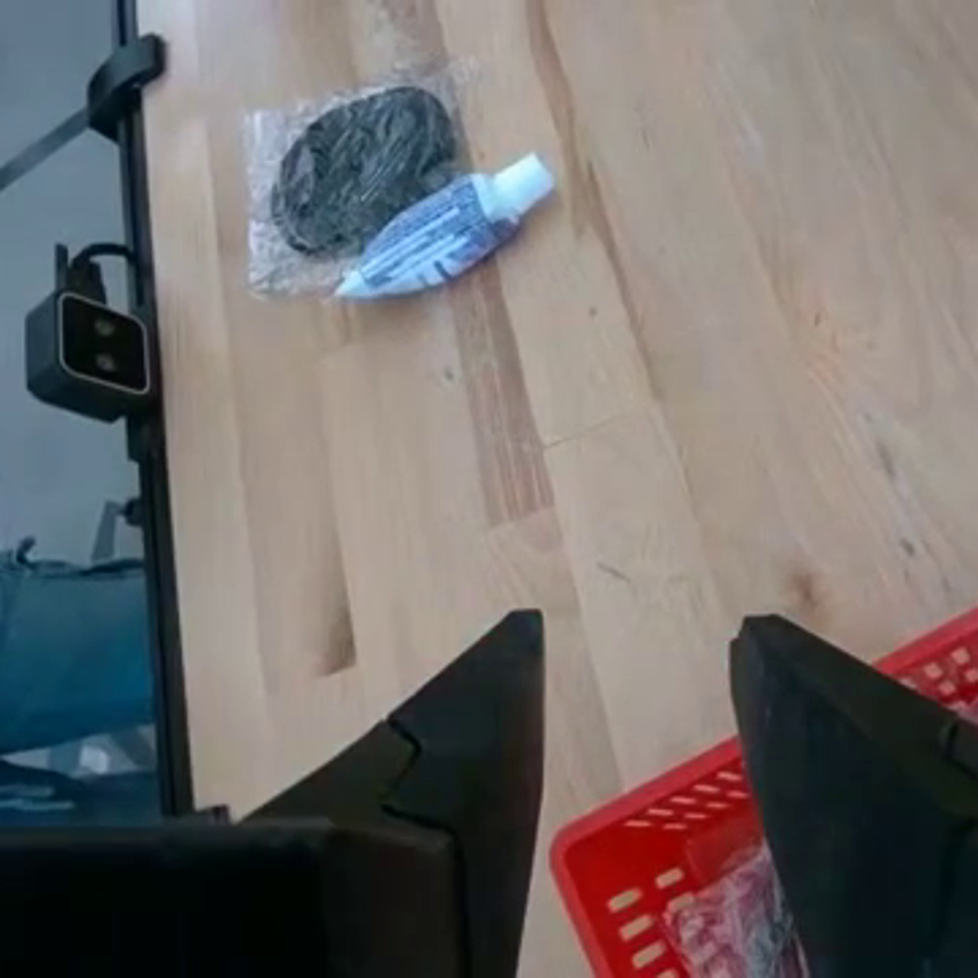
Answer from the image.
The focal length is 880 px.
- From the camera's view, which way, right or left, would the tube need to slide to meet the gripper?
= right
- From the camera's view, which side of the package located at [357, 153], right or left, is farther from the gripper?
= left
